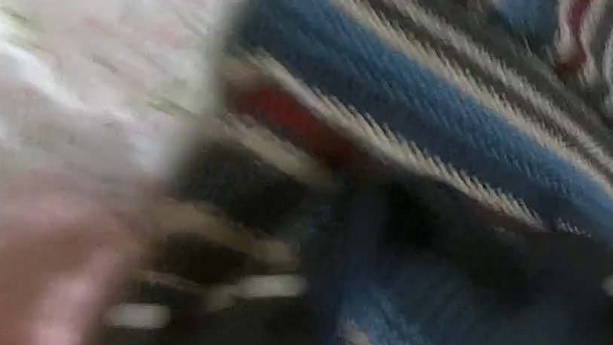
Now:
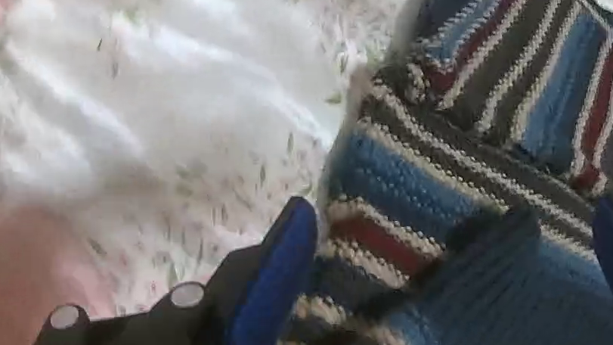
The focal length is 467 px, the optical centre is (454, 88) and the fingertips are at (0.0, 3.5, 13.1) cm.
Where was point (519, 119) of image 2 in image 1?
out of view
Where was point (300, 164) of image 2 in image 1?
[183, 4]
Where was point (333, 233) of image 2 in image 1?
[225, 105]
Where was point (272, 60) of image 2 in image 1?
out of view
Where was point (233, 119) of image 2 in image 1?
out of view
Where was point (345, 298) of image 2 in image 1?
[228, 200]
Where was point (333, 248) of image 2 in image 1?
[220, 126]
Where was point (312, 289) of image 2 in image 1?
[183, 192]
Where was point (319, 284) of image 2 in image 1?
[193, 180]
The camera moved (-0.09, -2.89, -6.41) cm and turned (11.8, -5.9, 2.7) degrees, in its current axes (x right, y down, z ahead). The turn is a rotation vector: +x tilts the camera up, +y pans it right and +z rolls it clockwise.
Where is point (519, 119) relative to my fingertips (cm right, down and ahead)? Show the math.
Same point in image 1: out of view, so can't triangulate
Estimated depth ≈ 27.9 cm
Right of the camera = (x - centre x) · depth / focal length = (519 - 454) · 27.9 / 467 = 3.9 cm
Down from the camera = (y - centre y) · depth / focal length = (119 - 88) · 27.9 / 467 = 1.9 cm
Offset = (right, down, depth) - fingertips = (3.9, 1.9, 27.9) - (0.0, 3.5, 13.1) = (3.9, -1.6, 14.8) cm
Between the fingers? no
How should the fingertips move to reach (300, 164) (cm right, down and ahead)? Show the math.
Same point in image 1: (183, 4)
Lens distortion: too large to triangulate
Estimated depth ≈ 19.3 cm
Right of the camera ≈ -6.7 cm
Down from the camera ≈ 3.3 cm
Offset = (right, down, depth) - fingertips = (-6.7, 3.3, 19.3) - (0.0, 3.5, 13.1) = (-6.7, -0.2, 6.2) cm
Between the fingers? no
